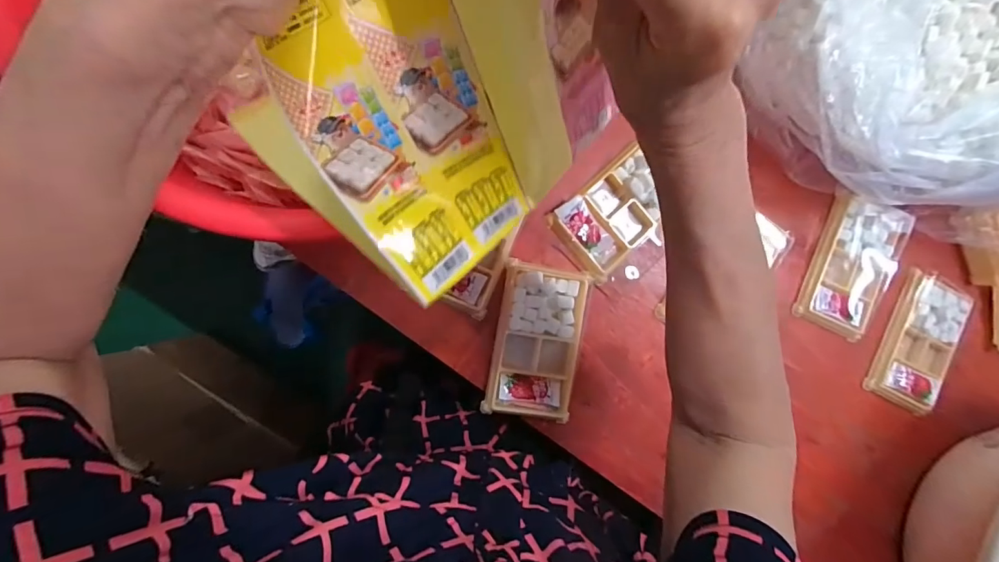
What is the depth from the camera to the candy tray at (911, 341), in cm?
49.5
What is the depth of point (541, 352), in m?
0.414
